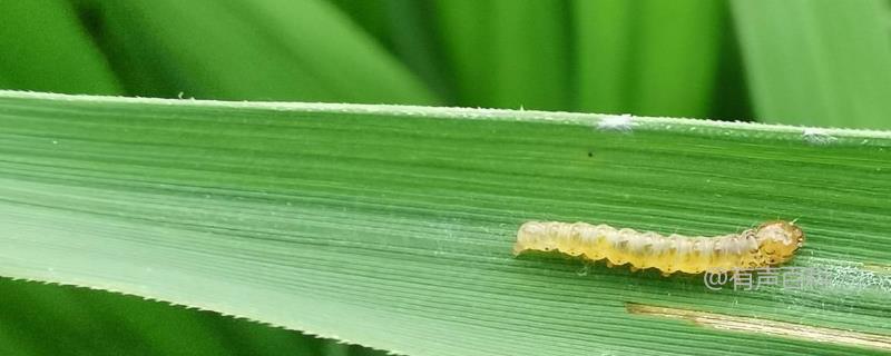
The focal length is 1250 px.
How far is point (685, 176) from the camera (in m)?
0.07
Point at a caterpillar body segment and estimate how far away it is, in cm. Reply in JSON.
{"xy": [665, 247], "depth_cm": 6.9}
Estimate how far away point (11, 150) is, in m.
0.07
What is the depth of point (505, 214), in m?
0.07
